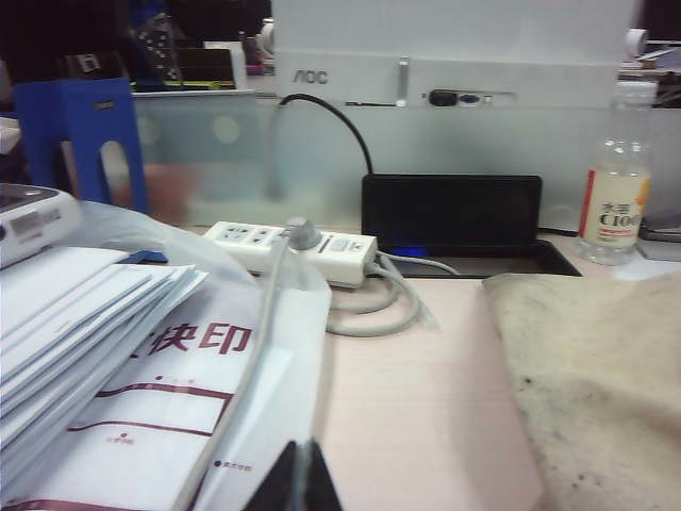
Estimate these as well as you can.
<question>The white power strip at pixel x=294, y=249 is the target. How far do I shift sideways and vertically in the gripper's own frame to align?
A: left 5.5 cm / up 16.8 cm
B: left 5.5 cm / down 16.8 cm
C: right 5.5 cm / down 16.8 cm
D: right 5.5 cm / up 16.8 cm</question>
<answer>B: left 5.5 cm / down 16.8 cm</answer>
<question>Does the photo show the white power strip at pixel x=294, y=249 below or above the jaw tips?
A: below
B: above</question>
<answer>B: above</answer>
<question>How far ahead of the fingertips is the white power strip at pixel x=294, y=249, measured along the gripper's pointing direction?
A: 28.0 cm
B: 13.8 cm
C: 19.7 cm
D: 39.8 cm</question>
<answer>D: 39.8 cm</answer>
